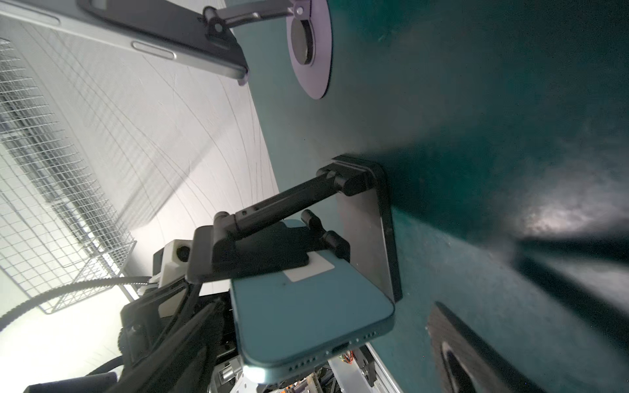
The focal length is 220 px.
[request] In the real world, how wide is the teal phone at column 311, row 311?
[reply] about 6.9 cm
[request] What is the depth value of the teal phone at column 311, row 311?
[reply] about 9.9 cm
